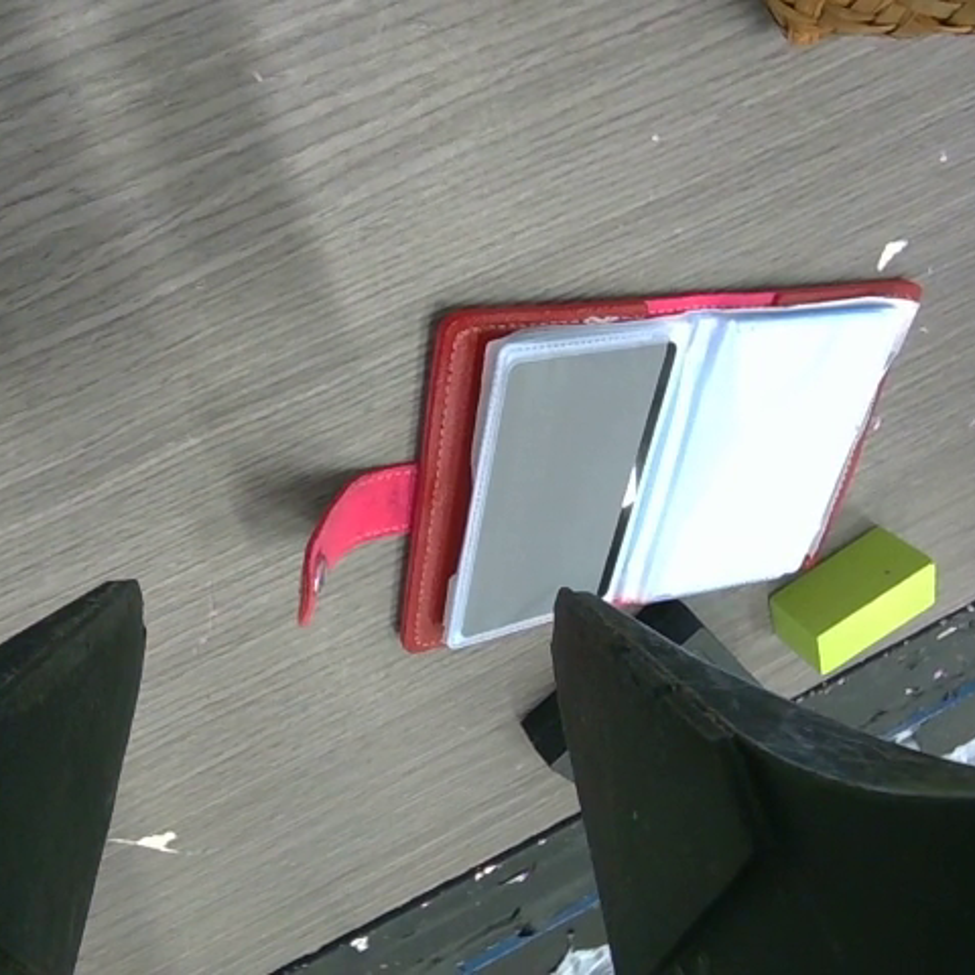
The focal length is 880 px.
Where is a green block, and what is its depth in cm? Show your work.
Pixel: (841, 608)
Endpoints: (788, 643), (923, 553)
Size in the image = √((923 - 788)² + (643 - 553)²) = 162 px
Physical size ≈ 5.6 cm
Depth = focal length · physical size / size in the image = 880 · 5.6 / 162 = 30.4 cm
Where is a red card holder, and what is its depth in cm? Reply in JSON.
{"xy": [399, 498], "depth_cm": 23.2}
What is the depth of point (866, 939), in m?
0.06
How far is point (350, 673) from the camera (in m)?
0.26
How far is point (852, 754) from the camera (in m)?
0.07
